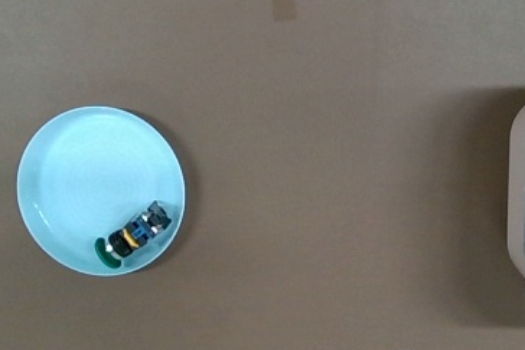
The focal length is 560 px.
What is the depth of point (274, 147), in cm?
59.3
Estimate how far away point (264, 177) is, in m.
0.598
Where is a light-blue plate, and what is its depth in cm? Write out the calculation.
Location: (97, 163)
Edges: (101, 107), (101, 275)
Span in pixels = 275 − 107 = 168 px
Real span ≈ 18.1 cm
Depth = focal length × real span / span in pixels = 560 × 18.1 / 168 = 60.3 cm
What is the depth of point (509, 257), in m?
0.587
